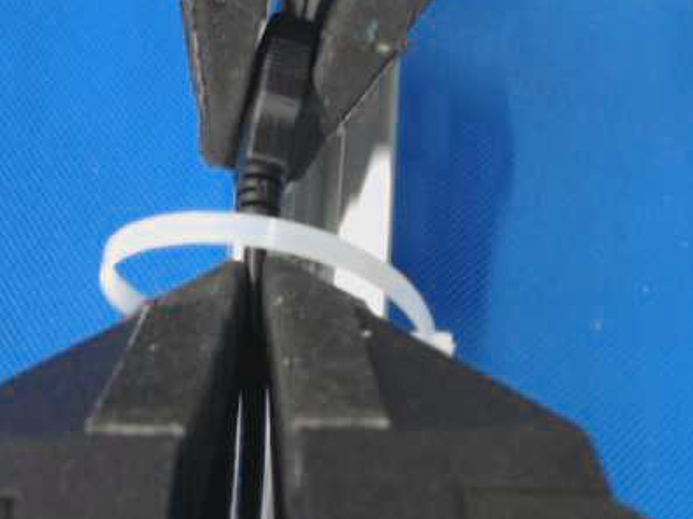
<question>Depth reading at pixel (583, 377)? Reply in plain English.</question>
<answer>It's 0.233 m away.</answer>
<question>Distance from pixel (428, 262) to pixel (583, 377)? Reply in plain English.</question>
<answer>0.038 m</answer>
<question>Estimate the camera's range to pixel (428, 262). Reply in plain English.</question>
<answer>0.238 m from the camera.</answer>
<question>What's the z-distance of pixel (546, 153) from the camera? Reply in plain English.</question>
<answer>It's 0.254 m away.</answer>
